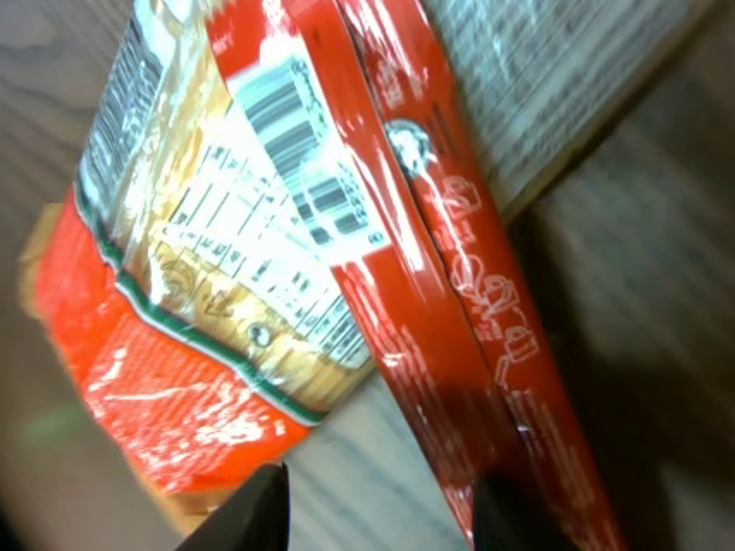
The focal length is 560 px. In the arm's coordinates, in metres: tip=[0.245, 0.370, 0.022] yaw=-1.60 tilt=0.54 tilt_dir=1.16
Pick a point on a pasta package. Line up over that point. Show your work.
Pasta package: pixel (334, 69)
Where the gripper would land: (453, 423)
Error right in the picture ≈ -0.006 m
Error up in the picture ≈ 0.068 m
Picture right, in the arm's axes = (cos(yaw), sin(yaw)) = (cos(-1.60), sin(-1.60)) = (-0.029, -1.000)
Picture up, in the arm's axes = (-sin(yaw), cos(yaw)) = (1.000, -0.029)
Move = error right * picture right + error up * picture up = -0.006 * (-0.029, -1.000) + 0.068 * (1.000, -0.029) = (0.068, 0.004) m
Goal = tip + move = (0.245, 0.370) + (0.068, 0.004) = (0.313, 0.374) m
Length of the move = sqrt(0.068^2 + 0.004^2) = 0.068 m
Lined up already (within 0.02 m)? 0.068 >= 0.02, so no
